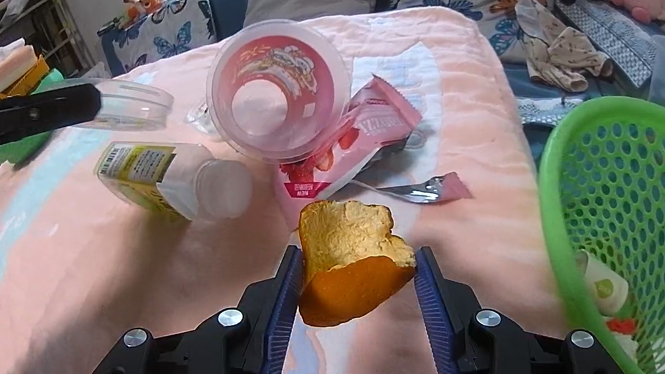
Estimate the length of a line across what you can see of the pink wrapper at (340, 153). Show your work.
Real span ≈ 12.2 cm
Edge pixels: (282, 208), (402, 96)
Apparent span = √((402 − 282)² + (208 − 96)²) = 164 px
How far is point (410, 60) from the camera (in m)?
0.35
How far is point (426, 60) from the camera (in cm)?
34.6
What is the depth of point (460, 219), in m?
0.20
